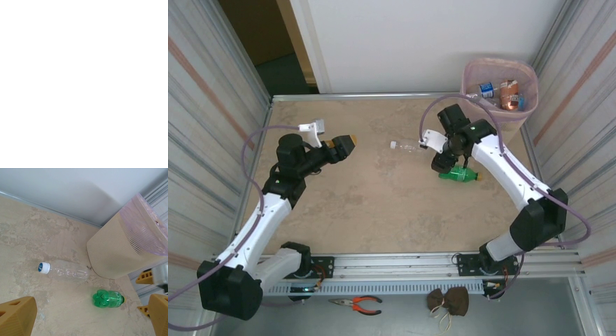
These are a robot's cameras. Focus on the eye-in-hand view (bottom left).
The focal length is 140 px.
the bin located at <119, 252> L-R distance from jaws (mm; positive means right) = +102
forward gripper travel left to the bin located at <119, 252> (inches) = 14.4
